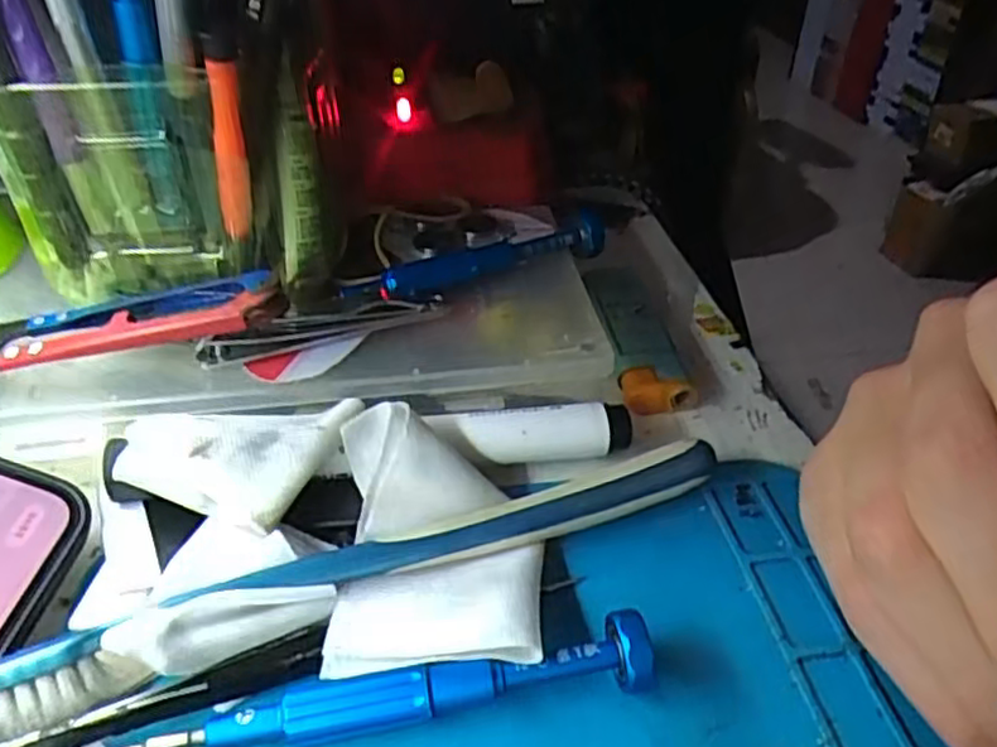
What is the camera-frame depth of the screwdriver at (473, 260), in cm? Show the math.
Edges: (345, 298), (603, 225)
Actual size across the line of sight ≈ 8.7 cm
Size in pixels = √((603 - 345)² + (298 - 225)²) = 268 px
Focal length ≈ 810 px
Distance from the camera = focal length × actual size / size in pixels = 810 × 8.7 / 268 = 26.3 cm
